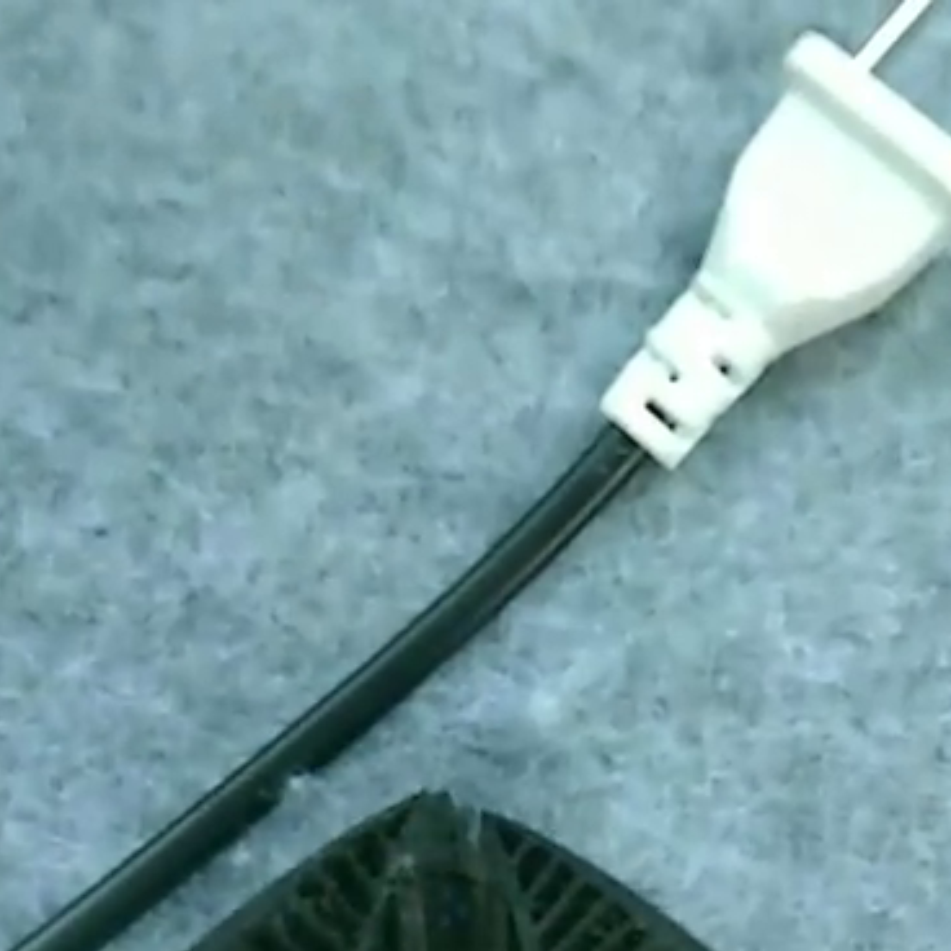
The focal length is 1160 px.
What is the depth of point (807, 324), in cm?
11.6
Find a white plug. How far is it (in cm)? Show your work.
Location: (854, 192)
Edges: (732, 177), (913, 275)
Apparent size = √((913 − 732)² + (275 − 177)²) = 206 px
Physical size ≈ 2.0 cm
Distance from the camera = focal length × physical size / apparent size = 1160 × 2.0 / 206 = 11.3 cm
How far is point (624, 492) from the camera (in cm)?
12.9
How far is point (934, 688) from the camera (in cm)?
12.9
